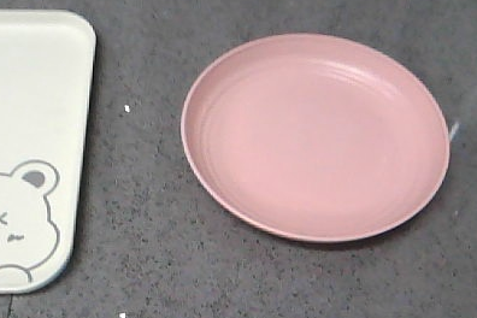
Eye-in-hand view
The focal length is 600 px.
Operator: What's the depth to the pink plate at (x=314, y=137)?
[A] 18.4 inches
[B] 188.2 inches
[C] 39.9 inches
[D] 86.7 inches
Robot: A
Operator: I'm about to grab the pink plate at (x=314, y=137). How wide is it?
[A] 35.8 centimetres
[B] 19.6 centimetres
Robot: B
